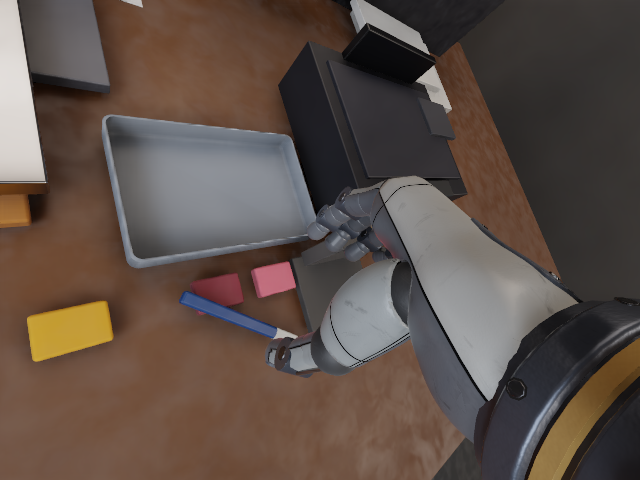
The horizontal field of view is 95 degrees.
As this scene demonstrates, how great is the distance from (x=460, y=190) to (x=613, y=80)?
6.370ft

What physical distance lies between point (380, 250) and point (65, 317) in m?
0.253

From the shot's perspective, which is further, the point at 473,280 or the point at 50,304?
the point at 50,304

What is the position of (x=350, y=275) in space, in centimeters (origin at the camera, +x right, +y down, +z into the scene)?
(4.4, 5.2, 42.9)

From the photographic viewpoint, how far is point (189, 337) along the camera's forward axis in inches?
11.54

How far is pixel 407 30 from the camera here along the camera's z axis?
0.767 meters

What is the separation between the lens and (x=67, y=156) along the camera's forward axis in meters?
0.279

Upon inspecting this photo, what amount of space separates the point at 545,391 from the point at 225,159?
15.09 inches

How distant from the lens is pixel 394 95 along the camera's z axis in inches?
19.31

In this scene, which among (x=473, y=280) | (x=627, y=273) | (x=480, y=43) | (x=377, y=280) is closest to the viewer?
(x=473, y=280)

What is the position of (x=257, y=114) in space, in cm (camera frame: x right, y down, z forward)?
(-9.2, -18.5, 43.4)

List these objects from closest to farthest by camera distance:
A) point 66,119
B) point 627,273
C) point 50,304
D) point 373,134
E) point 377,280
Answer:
1. point 377,280
2. point 50,304
3. point 66,119
4. point 373,134
5. point 627,273

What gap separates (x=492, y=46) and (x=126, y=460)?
2750mm

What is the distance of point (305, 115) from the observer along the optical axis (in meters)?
0.429

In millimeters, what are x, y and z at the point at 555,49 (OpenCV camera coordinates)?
(1450, -1173, 1817)

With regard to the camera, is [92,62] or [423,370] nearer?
[423,370]

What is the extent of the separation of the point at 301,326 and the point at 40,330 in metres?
0.242

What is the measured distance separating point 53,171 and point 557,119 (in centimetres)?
244.9

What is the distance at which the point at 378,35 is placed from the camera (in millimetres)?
413

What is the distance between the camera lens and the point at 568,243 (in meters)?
1.890

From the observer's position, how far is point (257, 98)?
44.4cm

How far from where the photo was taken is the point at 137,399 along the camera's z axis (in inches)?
10.04

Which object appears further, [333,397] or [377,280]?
[333,397]
